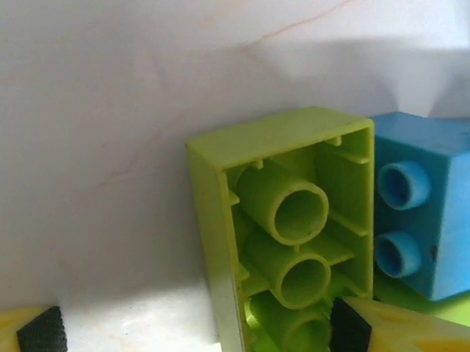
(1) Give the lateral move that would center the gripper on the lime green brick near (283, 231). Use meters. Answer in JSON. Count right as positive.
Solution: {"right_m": 0.018}
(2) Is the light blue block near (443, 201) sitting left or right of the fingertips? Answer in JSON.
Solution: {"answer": "right"}
